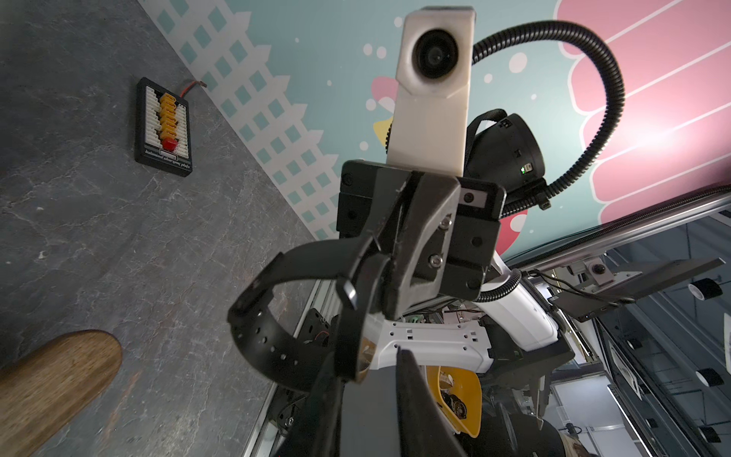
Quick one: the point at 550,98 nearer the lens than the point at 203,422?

no

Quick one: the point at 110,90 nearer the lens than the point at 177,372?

no

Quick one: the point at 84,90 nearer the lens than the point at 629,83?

yes

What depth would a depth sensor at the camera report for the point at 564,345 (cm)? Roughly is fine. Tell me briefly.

The point at 564,345 is at a depth of 35 centimetres.

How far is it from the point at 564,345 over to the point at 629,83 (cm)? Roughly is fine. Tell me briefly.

The distance separating the point at 564,345 and the point at 629,83 is roughly 46 centimetres.

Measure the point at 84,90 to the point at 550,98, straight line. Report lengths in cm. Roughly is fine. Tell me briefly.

The point at 550,98 lies at a distance from the point at 84,90 of about 75 centimetres.

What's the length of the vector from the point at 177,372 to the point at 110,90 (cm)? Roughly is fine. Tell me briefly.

From the point at 177,372 to the point at 110,90 it is 38 centimetres.

